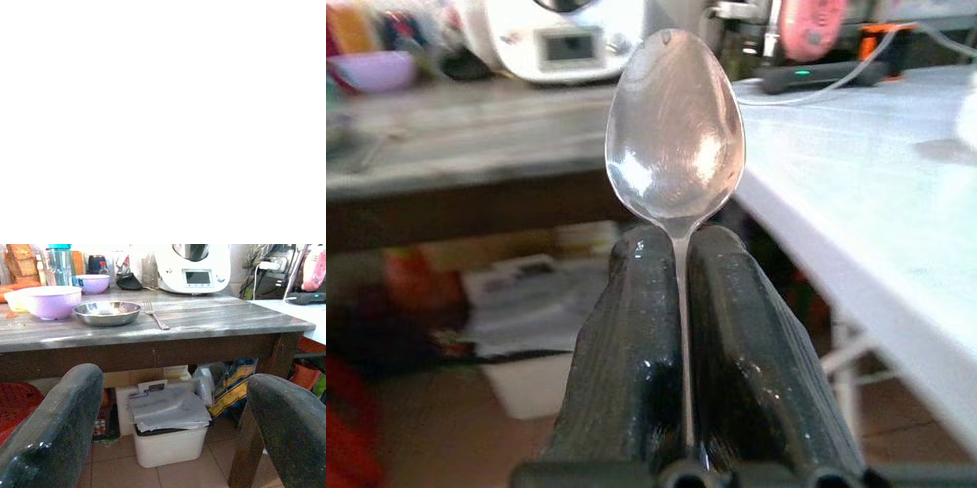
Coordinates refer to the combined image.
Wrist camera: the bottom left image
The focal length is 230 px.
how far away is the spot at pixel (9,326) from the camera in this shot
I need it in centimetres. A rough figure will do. roughly 44 centimetres
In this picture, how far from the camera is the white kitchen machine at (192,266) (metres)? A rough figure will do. roughly 0.80 metres
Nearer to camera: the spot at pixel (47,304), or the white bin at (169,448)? the spot at pixel (47,304)
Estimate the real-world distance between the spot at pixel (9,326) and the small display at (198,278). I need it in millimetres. roughly 601 millimetres
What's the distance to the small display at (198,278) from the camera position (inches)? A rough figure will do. roughly 31 inches
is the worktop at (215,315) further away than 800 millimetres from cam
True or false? false
